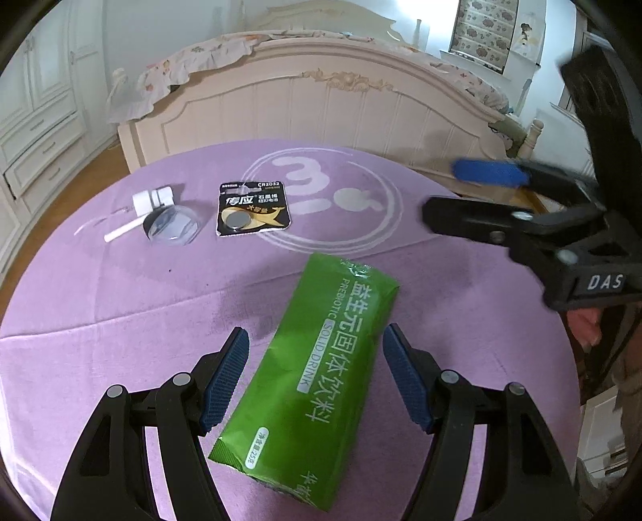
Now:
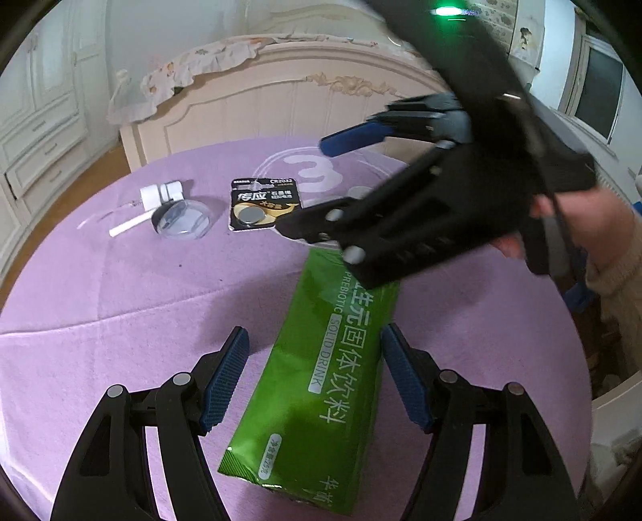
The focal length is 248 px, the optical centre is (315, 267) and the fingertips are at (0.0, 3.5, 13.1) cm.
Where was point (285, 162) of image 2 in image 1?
[273, 165]
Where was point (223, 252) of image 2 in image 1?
[210, 257]
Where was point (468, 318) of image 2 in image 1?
[459, 318]
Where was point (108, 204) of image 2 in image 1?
[103, 209]
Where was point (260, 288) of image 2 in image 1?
[245, 293]
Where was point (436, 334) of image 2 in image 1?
[426, 335]
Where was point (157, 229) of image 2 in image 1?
[149, 235]
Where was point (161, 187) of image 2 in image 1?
[153, 193]
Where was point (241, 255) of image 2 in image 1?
[227, 260]
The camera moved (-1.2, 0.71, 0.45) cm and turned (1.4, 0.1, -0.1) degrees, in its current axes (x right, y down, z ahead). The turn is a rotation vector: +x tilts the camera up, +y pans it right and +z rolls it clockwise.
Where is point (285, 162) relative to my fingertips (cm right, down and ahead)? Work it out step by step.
Same point in image 1: (273, 165)
Lens distortion: small
Corrected for the turn = (273, 165) rotated by (-1.4, -0.1, 0.1) degrees = (273, 172)
Shift in x = 273 - 285 = -12 px
Pixels from centre = 273 - 315 = -42 px
Depth = (focal length * move right - pixels from centre * move ahead) / shift = (248 * (-1.2) - (-42) * 0.45) / (-12) = (-297.6 - (-18.9)) / (-12) = -278.7 / (-12) = 23.2 cm
Right of the camera ~ -3.0 cm
Down from the camera ~ -10.5 cm
From the fingertips = (right, down, depth) - fingertips = (-3.0, -10.5, 23.2) - (0.0, 3.5, 13.1) = (-3.0, -14.0, 10.1) cm
Would closing now pinch that exact spot? no
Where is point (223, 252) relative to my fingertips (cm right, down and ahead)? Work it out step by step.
Same point in image 1: (210, 257)
Lens distortion: too large to triangulate
Depth ~ 16.3 cm
Right of the camera ~ -6.4 cm
Down from the camera ~ -1.0 cm
From the fingertips = (right, down, depth) - fingertips = (-6.4, -1.0, 16.3) - (0.0, 3.5, 13.1) = (-6.4, -4.5, 3.2) cm
Would closing now pinch that exact spot? no
